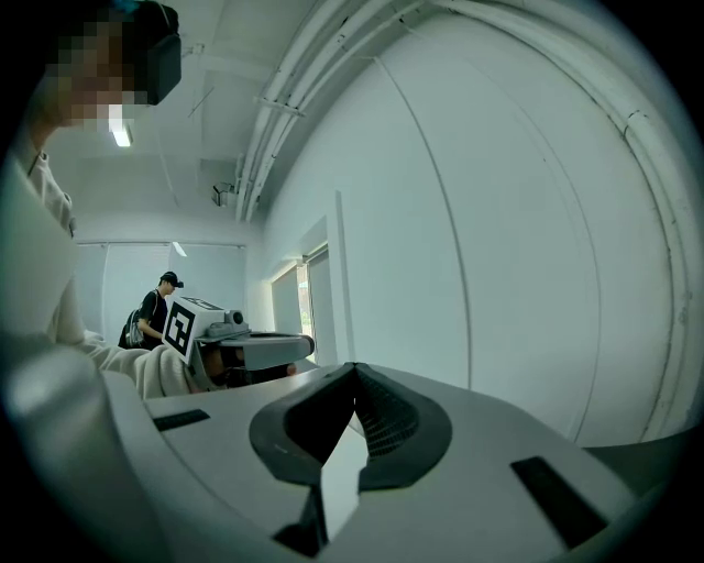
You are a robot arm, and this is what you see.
Compared with pixel (271, 260), is pixel (287, 217) farther from the camera? Format: JSON
Answer: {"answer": false}
Say the depth of pixel (276, 360). (Unit: centimetres) Format: JSON
Answer: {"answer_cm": 17.5}
Identify whichever of pixel (319, 153) and pixel (403, 355) lies farther from the camera. Format: JSON
Answer: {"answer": "pixel (319, 153)"}
What's the camera's distance to pixel (458, 376)? (Unit: centimetres) Format: JSON
Answer: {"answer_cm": 37.7}
Less than 20 cm from the camera: is that where pixel (440, 321) is? Format: JSON
Answer: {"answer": false}
